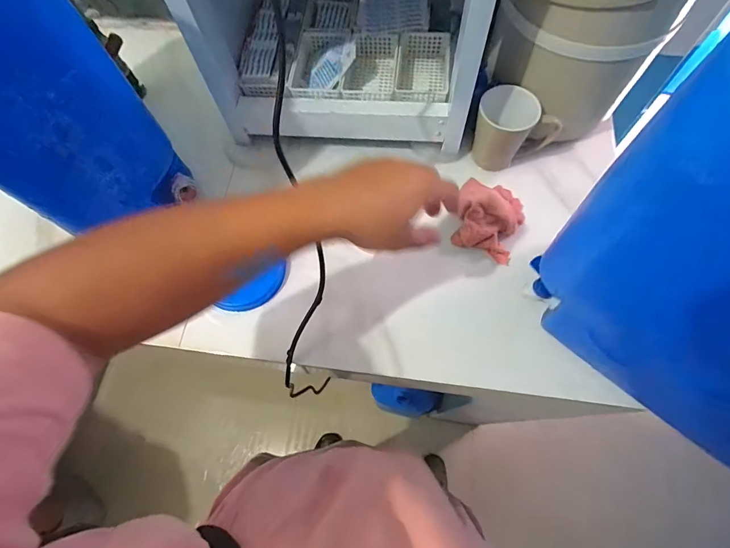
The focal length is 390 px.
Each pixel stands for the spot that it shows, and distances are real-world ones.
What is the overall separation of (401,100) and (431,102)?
43 mm

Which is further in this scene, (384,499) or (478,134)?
(478,134)

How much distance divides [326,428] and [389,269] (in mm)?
1048

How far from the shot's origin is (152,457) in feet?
4.069

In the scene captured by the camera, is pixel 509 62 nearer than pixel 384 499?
No

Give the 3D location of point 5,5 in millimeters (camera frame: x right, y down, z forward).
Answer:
(-278, -208, 305)

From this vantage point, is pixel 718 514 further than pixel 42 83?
Yes

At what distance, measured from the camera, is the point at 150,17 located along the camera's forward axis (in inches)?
31.10

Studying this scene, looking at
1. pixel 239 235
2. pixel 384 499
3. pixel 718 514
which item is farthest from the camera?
pixel 718 514

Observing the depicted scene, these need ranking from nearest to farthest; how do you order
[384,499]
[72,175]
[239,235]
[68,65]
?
1. [239,235]
2. [384,499]
3. [68,65]
4. [72,175]

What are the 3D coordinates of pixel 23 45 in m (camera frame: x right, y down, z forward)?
(-0.279, -0.187, 0.322)

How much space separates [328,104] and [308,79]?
0.089m

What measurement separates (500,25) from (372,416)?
118.8cm

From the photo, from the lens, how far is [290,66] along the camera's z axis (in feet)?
1.885

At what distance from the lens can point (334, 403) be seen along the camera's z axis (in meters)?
1.424

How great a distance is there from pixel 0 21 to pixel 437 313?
0.514 metres

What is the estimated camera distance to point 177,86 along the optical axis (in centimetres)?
70.6

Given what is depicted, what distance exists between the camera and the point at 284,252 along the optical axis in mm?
315

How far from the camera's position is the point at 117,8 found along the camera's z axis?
0.765 m

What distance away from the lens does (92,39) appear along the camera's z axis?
0.365 m

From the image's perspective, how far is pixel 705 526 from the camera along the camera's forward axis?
3.779 ft

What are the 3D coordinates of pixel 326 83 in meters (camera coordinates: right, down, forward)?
(-0.057, -0.284, 0.587)

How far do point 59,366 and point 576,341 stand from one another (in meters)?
0.474
